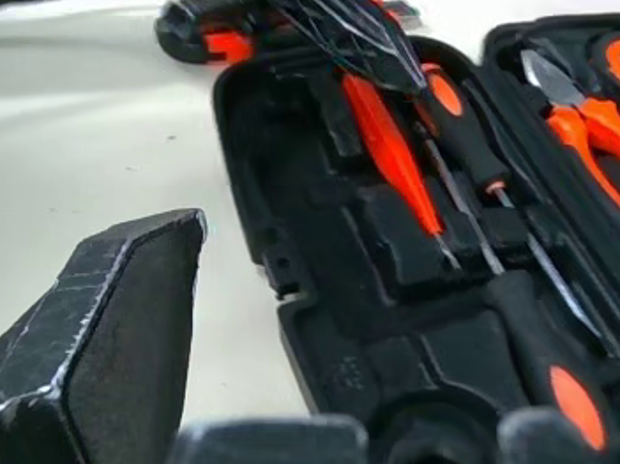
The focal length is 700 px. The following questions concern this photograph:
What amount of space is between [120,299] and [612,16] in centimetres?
39.3

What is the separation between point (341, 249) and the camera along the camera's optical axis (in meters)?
0.287

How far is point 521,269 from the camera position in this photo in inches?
11.33

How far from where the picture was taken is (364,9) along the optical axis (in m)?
0.275

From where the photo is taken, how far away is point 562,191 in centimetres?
29.9

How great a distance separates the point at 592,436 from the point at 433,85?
182 mm

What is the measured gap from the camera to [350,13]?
27.5cm

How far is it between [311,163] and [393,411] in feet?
0.403

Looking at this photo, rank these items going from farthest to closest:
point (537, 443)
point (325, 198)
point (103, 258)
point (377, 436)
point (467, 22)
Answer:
point (467, 22)
point (325, 198)
point (377, 436)
point (103, 258)
point (537, 443)

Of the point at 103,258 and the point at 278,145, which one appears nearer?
the point at 103,258

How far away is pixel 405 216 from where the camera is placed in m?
0.290

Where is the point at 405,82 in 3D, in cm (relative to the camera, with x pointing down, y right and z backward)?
(-6.0, 3.8, -27.5)

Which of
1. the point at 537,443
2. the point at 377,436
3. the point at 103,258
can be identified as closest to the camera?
the point at 537,443

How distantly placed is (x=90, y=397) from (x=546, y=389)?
0.691ft

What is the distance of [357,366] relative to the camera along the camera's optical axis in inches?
9.67

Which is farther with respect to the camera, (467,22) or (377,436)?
(467,22)

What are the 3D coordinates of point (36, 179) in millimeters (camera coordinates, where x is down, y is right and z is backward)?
(-23, -114, -305)

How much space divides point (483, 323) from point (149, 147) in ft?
0.549

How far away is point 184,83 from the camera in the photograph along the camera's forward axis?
352mm

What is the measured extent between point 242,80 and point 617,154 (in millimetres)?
184

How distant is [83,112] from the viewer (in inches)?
13.08

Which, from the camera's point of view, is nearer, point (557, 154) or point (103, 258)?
point (103, 258)

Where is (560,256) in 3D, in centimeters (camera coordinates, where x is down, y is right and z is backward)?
(1.0, 10.6, -28.9)
